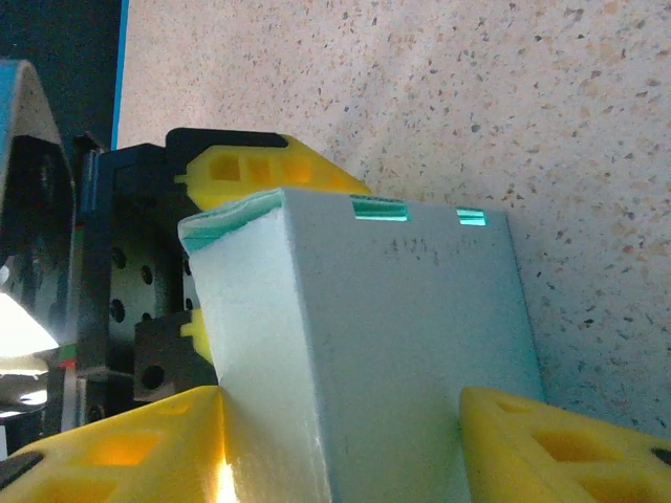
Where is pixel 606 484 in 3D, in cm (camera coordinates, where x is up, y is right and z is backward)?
(-3.3, 3.9, -5.9)

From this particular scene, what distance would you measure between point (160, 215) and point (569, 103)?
0.135 m

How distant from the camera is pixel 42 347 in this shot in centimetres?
11.1

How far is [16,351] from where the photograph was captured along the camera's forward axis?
4.49 inches

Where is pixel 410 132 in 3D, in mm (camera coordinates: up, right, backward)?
(52, 31, -174)

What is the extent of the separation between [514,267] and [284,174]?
0.276 feet

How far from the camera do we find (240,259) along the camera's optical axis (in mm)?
82

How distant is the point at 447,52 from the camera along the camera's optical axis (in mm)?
158

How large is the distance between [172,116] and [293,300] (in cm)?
37.6

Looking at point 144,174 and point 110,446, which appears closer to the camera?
point 110,446

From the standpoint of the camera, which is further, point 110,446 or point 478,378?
point 478,378

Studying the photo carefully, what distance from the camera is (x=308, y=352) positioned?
0.231 feet

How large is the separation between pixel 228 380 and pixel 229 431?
0.038ft

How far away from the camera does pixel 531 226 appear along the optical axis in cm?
13.8

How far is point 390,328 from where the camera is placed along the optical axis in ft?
0.282

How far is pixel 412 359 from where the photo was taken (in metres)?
0.089

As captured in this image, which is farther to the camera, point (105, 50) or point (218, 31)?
point (105, 50)

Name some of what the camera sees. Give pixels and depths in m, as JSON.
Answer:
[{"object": "box", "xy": [388, 304], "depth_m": 0.087}]
